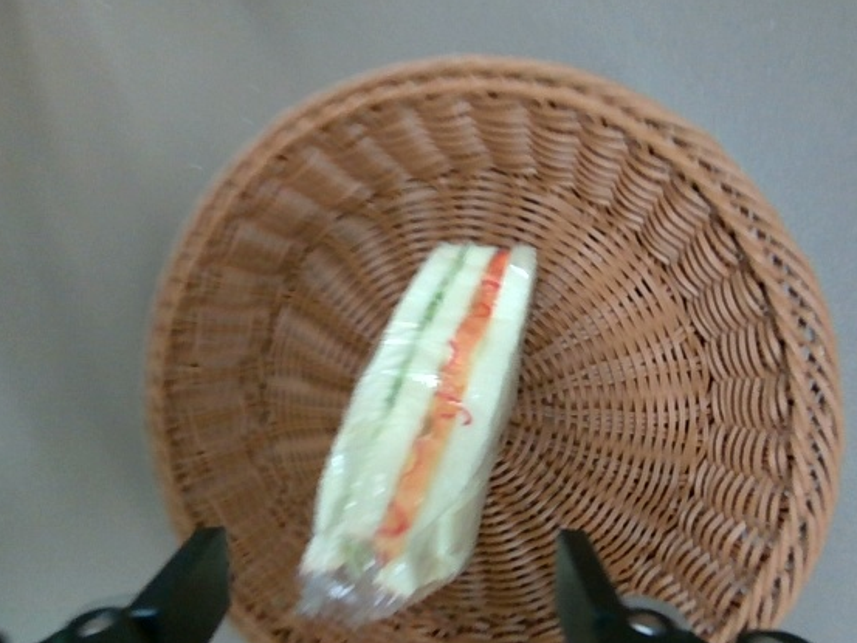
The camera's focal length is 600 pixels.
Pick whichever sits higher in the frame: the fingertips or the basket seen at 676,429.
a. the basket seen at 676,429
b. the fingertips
a
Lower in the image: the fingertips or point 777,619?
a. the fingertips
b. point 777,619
b
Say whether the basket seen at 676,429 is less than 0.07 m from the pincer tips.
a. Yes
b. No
b
